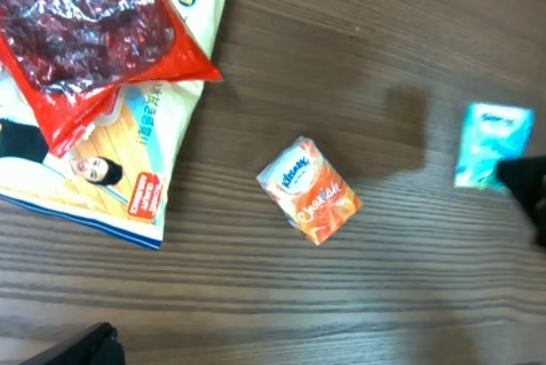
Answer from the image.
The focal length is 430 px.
Query: Which side of the photo is the teal pack not on, right or left?
Result: left
Query: For someone facing the lens head-on, which arm, left or right, could reach the red bag @ [70, 11] without crossing their body?
Result: right
Query: If grasping right here misses the teal pack, was the gripper too far to the left or right in the camera view?
Result: left
